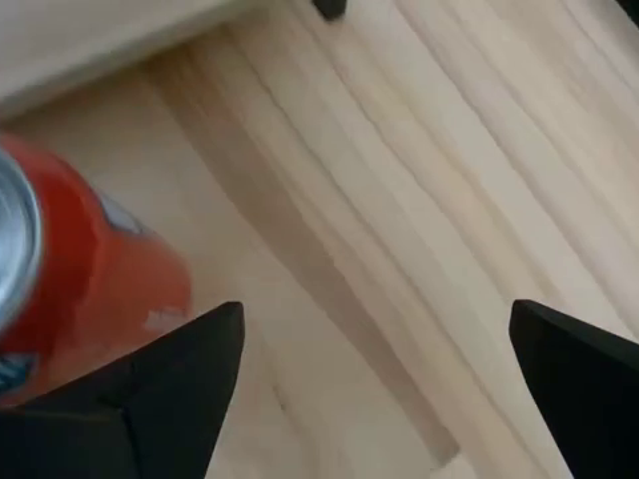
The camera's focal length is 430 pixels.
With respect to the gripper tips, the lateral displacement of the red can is 7.5 centimetres left.
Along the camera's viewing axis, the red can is 9.6 centimetres out.
